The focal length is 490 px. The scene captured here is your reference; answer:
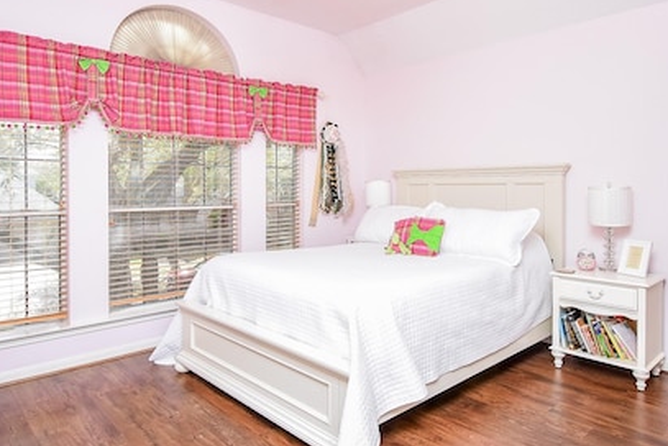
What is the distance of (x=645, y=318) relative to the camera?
9.32ft

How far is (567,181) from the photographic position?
3509 millimetres

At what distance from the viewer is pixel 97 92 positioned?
3.35 metres

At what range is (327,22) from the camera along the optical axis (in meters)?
4.37

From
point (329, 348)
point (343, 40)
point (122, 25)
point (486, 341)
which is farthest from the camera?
point (343, 40)

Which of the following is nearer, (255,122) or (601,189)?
(601,189)

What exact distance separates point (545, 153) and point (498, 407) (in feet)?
6.33

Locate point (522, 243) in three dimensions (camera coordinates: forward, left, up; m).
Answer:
(3.25, -1.27, -0.13)

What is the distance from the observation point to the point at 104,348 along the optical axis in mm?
3523

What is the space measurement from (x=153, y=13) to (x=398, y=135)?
234 centimetres

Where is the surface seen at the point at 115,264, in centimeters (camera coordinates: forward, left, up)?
(361, 153, -29)

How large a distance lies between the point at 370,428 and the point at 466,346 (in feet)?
2.75

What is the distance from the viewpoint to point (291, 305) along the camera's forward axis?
2.50m

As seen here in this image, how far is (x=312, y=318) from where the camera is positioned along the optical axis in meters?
2.38

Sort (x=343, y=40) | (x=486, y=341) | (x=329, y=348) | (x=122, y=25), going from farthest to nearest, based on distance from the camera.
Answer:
1. (x=343, y=40)
2. (x=122, y=25)
3. (x=486, y=341)
4. (x=329, y=348)

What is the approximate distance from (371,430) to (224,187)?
8.35ft

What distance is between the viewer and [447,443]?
2319 mm

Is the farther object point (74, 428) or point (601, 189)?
point (601, 189)

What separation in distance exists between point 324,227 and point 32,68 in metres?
2.60

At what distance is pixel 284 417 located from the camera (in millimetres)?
2457

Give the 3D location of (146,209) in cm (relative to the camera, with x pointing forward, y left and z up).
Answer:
(370, 135, 11)

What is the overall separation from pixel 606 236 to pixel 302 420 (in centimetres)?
235

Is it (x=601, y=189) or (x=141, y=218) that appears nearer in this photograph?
(x=601, y=189)
